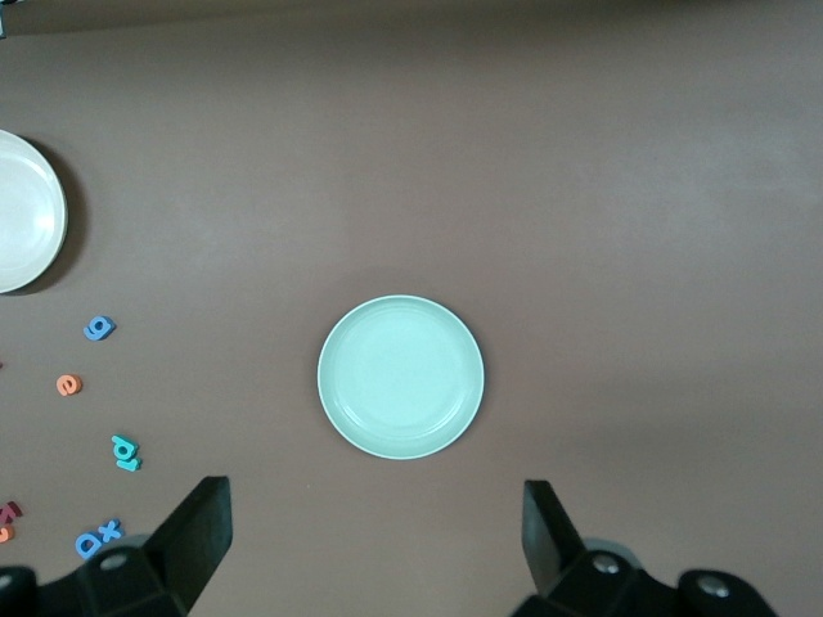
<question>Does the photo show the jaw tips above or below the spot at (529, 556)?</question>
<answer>The jaw tips appear above the spot at (529, 556) in the photo.</answer>
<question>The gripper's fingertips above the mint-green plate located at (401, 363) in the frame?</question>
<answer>Nope.</answer>
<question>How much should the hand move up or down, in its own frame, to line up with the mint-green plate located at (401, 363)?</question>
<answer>It's 56 mm down in the gripper's frame.</answer>
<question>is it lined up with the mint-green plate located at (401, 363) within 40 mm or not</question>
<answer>nope</answer>
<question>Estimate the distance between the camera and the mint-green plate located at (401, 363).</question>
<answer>Somewhere near 612 mm.</answer>
